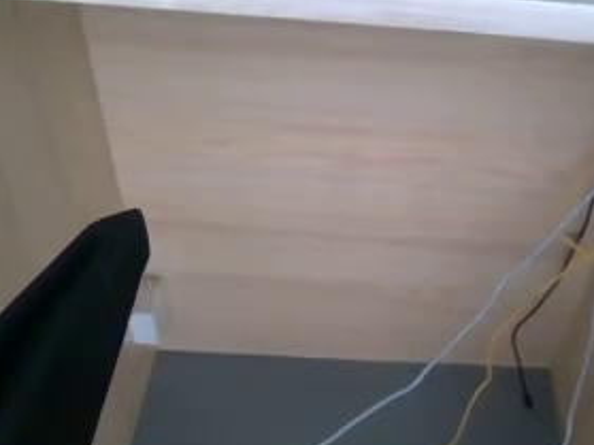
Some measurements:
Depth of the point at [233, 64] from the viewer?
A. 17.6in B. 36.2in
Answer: B. 36.2in
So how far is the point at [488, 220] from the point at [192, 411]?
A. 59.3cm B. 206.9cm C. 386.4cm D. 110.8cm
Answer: A. 59.3cm
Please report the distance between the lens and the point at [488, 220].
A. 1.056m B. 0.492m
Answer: A. 1.056m
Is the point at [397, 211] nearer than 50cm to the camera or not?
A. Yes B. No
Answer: B. No
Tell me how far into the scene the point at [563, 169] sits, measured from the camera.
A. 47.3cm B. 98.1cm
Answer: B. 98.1cm
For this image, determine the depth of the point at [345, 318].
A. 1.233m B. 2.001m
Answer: A. 1.233m
